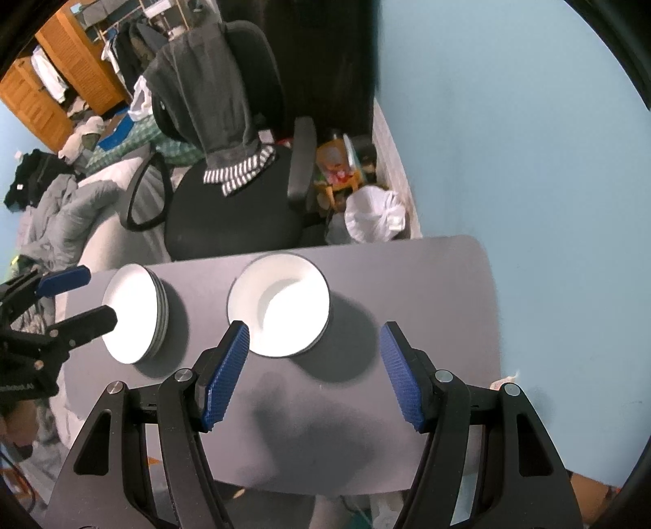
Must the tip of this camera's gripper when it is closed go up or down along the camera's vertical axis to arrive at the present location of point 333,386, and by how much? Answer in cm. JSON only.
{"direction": "down", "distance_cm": 12.4}

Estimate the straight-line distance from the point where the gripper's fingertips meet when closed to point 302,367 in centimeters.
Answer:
21.4

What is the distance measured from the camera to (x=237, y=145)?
0.698 metres

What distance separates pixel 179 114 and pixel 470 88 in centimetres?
74.7

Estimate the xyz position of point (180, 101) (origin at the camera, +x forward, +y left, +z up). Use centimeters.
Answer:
(54.6, 40.2, 48.4)

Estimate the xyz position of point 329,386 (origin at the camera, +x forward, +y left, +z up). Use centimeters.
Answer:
(30.5, -1.8, -16.1)

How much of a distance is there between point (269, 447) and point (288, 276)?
0.815 feet

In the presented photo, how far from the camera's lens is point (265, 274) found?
289 millimetres

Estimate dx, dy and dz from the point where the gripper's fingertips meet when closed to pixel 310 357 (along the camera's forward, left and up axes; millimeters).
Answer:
(191, 9, -87)

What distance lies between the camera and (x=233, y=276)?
37.0cm

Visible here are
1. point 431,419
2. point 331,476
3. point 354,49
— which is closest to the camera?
point 431,419

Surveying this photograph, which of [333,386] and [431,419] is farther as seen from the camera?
[333,386]

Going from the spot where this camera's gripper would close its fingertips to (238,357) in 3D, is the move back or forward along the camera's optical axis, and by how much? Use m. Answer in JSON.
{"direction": "back", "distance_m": 0.027}

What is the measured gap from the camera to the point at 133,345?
1.111 feet

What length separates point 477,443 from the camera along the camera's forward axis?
241 mm

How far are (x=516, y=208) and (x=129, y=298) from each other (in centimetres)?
62.0

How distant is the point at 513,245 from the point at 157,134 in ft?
5.467

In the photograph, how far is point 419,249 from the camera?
34.4cm

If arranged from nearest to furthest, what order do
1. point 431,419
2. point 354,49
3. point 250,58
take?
point 431,419 → point 250,58 → point 354,49

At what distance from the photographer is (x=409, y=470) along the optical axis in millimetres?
248

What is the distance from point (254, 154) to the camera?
0.687m

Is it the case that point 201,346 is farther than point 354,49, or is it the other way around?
point 354,49

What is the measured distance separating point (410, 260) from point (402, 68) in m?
0.508

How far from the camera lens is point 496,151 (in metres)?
0.243

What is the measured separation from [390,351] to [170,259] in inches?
51.65

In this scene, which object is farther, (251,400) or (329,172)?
(329,172)

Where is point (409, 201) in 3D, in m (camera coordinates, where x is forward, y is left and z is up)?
(0.707, -0.282, 0.192)
